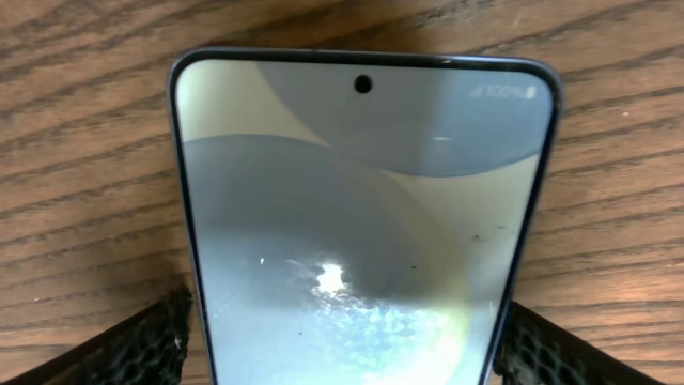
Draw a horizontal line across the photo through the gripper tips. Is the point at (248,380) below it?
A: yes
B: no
A
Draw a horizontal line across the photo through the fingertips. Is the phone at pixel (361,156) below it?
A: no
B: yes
A
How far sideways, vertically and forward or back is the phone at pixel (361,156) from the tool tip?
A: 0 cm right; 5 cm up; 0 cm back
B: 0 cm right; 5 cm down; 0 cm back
A
